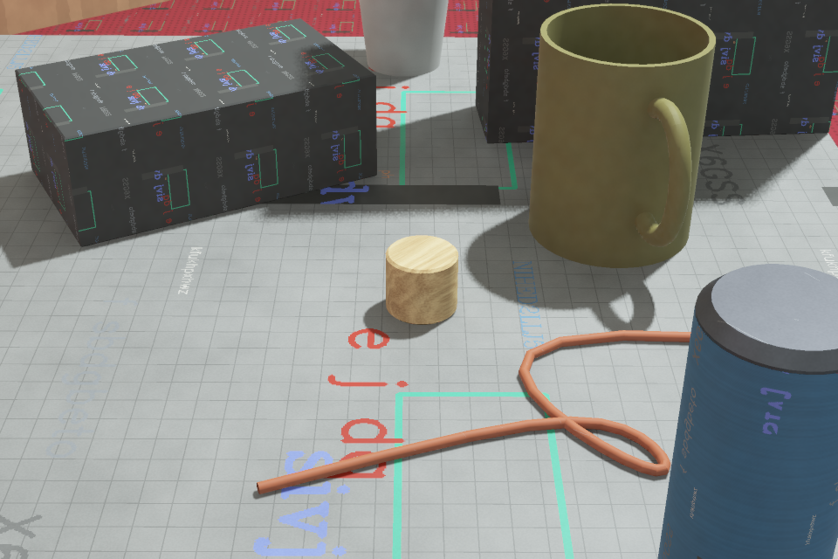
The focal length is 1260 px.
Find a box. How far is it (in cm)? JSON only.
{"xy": [196, 127], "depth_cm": 64.4}
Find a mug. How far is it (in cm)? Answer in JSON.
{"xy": [618, 133], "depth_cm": 59.3}
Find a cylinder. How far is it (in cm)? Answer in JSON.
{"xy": [422, 279], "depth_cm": 57.2}
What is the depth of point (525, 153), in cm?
74.0
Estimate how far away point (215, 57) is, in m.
0.700
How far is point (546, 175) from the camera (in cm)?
62.8
